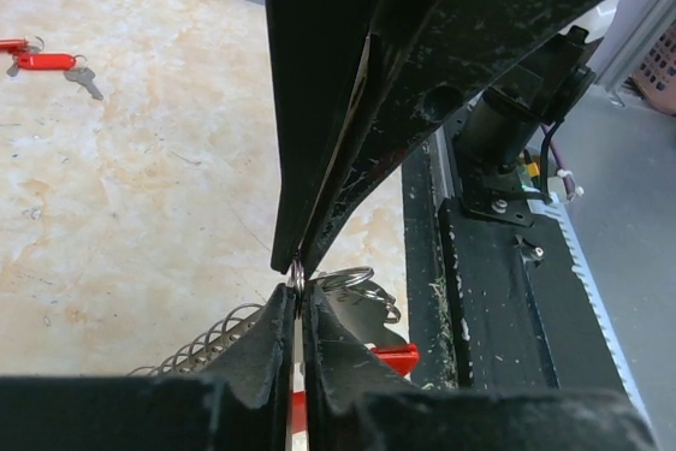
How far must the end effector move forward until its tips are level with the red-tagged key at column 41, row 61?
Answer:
About 31.0 centimeters
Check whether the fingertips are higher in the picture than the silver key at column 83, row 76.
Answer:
No
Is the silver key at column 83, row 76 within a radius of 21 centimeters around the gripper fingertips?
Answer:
No
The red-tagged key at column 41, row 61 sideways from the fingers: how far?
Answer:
Left: 23.6 centimeters
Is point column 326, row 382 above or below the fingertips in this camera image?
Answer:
Below
